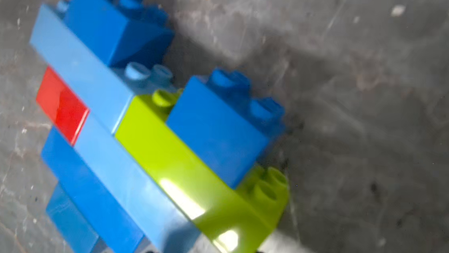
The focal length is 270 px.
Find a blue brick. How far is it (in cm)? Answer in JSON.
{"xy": [228, 127], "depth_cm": 8.4}
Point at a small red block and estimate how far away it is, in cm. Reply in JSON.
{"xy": [60, 103], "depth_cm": 11.7}
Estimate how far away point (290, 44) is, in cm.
10.3
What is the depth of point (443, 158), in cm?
8.5
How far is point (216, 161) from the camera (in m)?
0.085
